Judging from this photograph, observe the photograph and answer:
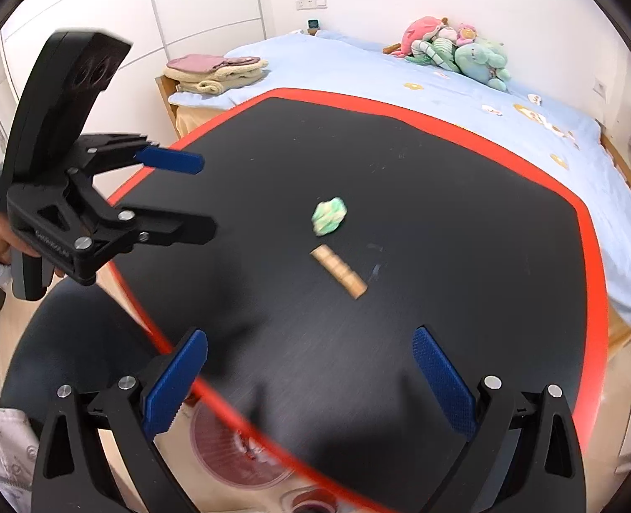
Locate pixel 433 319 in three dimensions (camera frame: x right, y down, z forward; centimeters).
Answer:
(9.5, 5.0, 18.6)

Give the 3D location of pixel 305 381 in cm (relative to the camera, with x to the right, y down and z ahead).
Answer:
(-0.7, 8.8, 16.7)

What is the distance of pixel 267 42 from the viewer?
0.923 metres

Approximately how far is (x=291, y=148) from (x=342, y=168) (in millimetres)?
88

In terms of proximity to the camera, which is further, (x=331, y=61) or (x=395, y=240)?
(x=331, y=61)

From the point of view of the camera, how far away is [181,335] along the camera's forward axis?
0.626ft

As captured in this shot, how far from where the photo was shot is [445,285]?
20.2 centimetres

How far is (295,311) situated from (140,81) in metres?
1.587

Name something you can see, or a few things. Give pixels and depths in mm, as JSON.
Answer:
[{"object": "strip", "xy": [339, 272], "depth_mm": 213}, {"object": "wad", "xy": [329, 216], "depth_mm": 235}]

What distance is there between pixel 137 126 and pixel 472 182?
1612mm

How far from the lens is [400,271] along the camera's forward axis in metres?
0.214

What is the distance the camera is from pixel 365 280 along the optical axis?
0.694ft

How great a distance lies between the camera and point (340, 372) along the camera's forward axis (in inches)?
6.64

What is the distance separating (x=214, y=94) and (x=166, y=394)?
91.8 centimetres

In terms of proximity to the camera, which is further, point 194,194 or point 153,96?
point 153,96

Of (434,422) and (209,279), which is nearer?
(434,422)

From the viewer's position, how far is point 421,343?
0.330 ft

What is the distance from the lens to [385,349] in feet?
0.577
